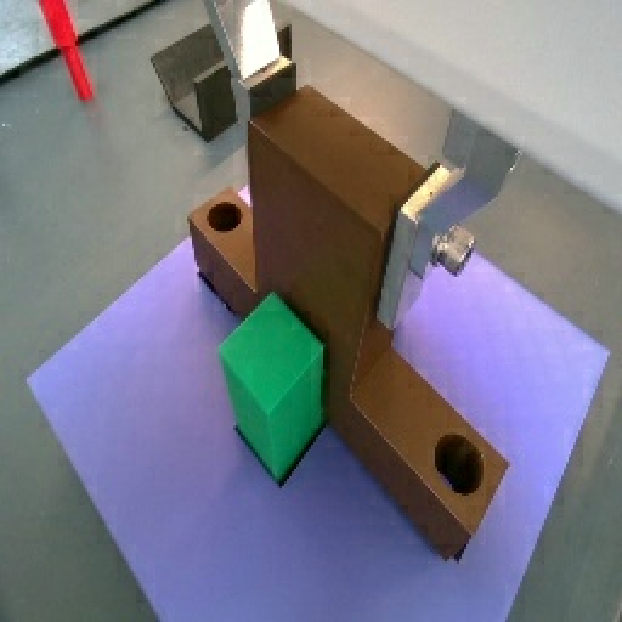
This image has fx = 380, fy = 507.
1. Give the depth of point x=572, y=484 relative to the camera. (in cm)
23.4
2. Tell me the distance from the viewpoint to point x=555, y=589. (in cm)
20.9
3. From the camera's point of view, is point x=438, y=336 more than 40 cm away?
no
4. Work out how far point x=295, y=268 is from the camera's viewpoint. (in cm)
15.8
